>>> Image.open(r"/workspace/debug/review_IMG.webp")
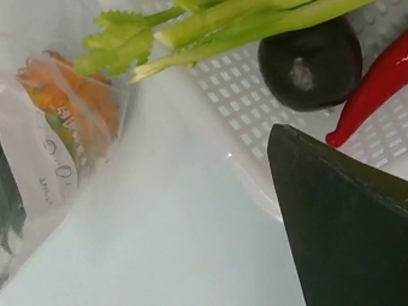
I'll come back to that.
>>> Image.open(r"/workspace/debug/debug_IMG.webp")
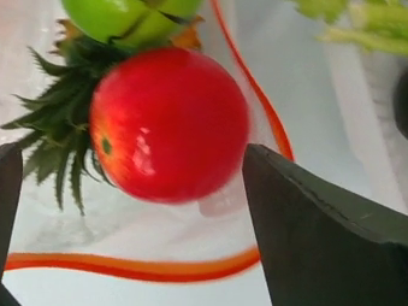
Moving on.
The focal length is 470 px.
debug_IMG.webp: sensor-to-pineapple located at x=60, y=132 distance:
11 inches
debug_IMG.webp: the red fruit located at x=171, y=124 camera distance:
9 inches
